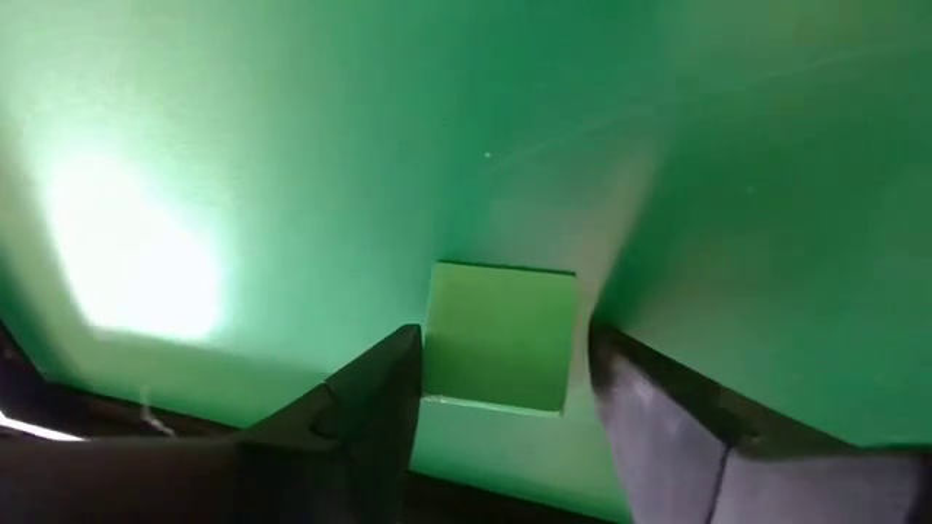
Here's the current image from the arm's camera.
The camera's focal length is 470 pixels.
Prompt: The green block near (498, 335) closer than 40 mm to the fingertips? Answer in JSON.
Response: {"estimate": true}

